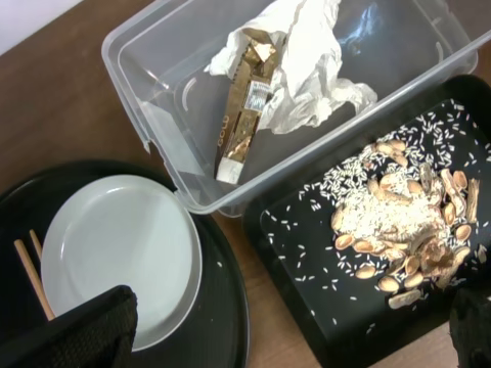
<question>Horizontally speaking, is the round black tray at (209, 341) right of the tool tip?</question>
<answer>No</answer>
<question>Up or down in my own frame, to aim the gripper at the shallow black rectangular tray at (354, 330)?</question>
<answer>It's down in the gripper's frame.</answer>
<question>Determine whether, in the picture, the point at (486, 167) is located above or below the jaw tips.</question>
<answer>The point at (486, 167) appears above the jaw tips in the picture.</answer>
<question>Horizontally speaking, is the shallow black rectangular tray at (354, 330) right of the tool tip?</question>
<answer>Yes</answer>
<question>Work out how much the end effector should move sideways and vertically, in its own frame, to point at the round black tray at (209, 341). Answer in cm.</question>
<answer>Go 8.9 centimeters to the left and 22.9 centimeters down.</answer>
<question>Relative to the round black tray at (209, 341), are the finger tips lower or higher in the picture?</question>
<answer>The finger tips are higher in the picture.</answer>
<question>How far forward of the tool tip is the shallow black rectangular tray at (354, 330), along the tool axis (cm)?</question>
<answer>I'd say 17.3 centimeters.</answer>
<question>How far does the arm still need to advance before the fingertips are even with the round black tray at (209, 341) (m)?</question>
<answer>Looks like 0.178 meters.</answer>
